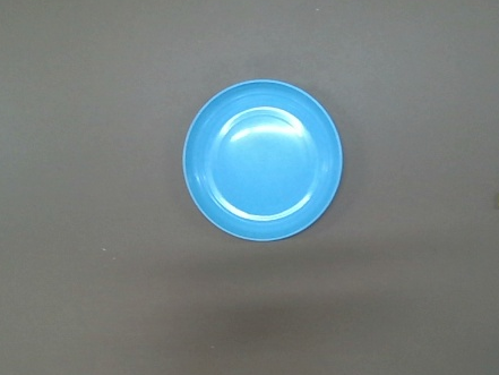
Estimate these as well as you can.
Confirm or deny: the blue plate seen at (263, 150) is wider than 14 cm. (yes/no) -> Yes.
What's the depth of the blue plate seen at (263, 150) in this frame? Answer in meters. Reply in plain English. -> From the lens, the blue plate seen at (263, 150) is about 0.56 m away.
